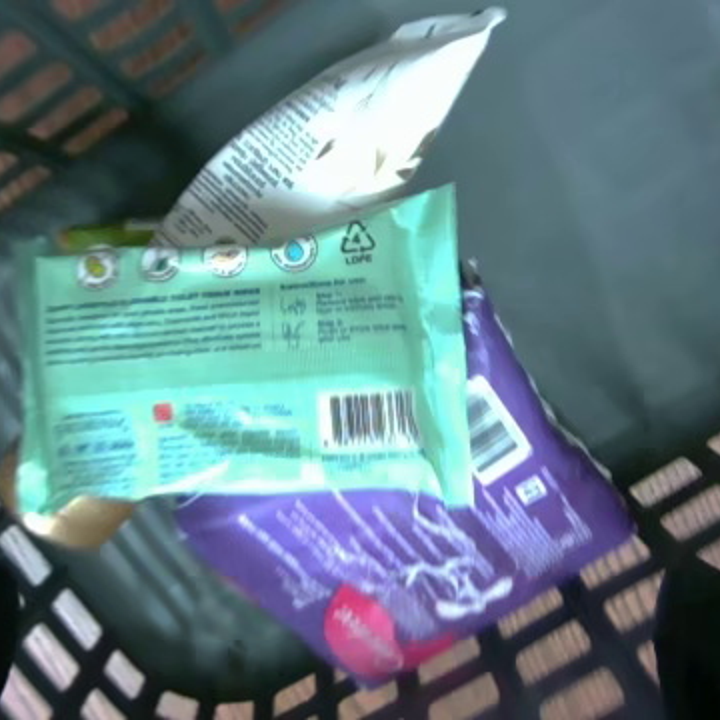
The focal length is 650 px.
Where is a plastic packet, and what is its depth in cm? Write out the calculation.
Location: (241, 369)
Edge pixels: (25, 366), (462, 346)
Size in pixels = √((462 - 25)² + (366 - 346)²) = 437 px
Real size ≈ 12.2 cm
Distance from the camera = focal length · real size / size in pixels = 650 · 12.2 / 437 = 18.1 cm
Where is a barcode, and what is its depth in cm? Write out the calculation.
Location: (367, 419)
Edge pixels: (321, 421), (415, 418)
Size in pixels = √((415 - 321)² + (421 - 418)²) = 94 px
Real size ≈ 2.5 cm
Distance from the camera = focal length · real size / size in pixels = 650 · 2.5 / 94 = 17.3 cm
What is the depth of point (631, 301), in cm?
27.1
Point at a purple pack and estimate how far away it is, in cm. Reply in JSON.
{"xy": [389, 573], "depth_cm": 22.0}
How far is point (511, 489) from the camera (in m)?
0.21
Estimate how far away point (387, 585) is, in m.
0.23
